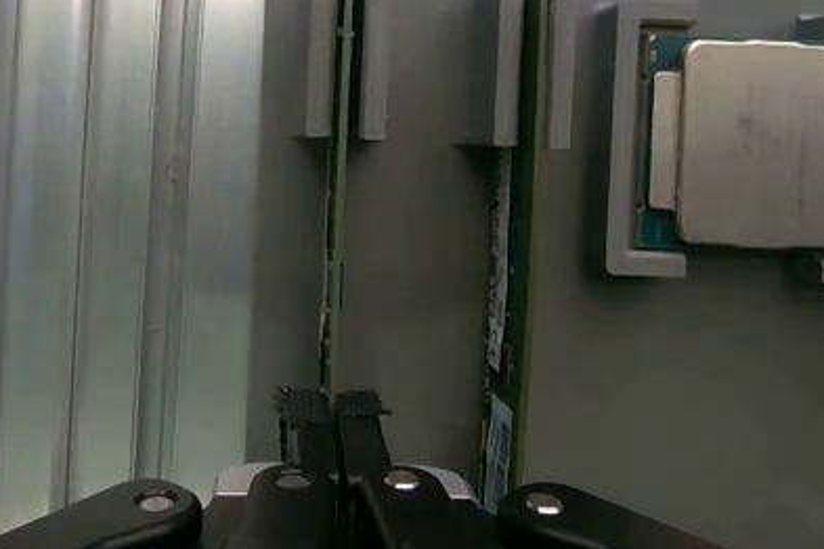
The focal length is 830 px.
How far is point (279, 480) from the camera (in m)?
0.110
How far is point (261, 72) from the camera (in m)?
0.185
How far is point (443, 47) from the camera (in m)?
0.181
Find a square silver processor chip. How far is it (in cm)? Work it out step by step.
Position in the image: (770, 107)
Opposite edges: (764, 248), (772, 43)
Apparent span = sqrt((772 - 764)^2 + (248 - 43)^2) = 205 px
Real span ≈ 4.3 cm
Distance from the camera = focal length * real span / apparent span = 830 * 4.3 / 205 = 17.4 cm
